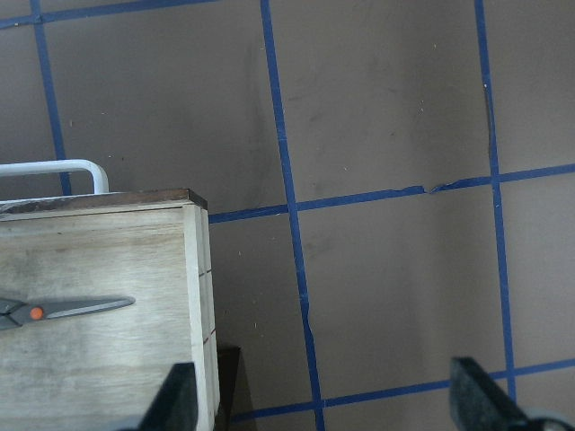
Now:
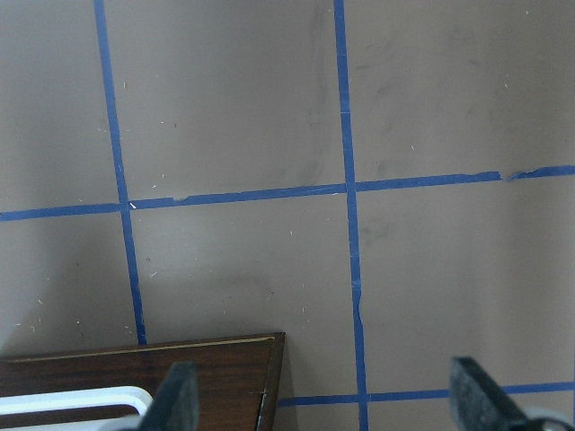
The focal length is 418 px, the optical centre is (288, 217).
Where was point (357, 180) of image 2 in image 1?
[297, 200]
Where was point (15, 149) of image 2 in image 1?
out of view
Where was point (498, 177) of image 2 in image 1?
[422, 190]
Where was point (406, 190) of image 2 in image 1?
[342, 207]
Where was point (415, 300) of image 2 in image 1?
[359, 307]
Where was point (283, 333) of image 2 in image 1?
[238, 349]
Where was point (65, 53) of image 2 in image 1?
[11, 95]
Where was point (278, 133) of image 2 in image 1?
[221, 161]
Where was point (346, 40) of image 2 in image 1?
[278, 75]
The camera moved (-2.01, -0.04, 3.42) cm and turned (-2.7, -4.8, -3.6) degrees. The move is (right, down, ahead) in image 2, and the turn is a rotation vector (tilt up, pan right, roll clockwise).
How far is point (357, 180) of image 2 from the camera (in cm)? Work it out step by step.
Match in image 1: (297, 200)
Lens distortion: small
Corrected for the turn = (297, 200) rotated by (2.7, 4.8, 3.6) degrees = (334, 182)
Disparity in x = 334 - 357 = -23 px
Pixels from centre = 334 - 288 = 46 px
Depth = (focal length * move right - pixels from centre * move ahead) / disparity = (418 * (-2.01) - 46 * 3.42) / (-23) = (-840.18 - 157.32) / (-23) = -997.5 / (-23) = 43.4 cm
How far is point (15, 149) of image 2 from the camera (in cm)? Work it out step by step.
Match in image 1: out of view, so can't triangulate
Depth by eye: about 44.7 cm
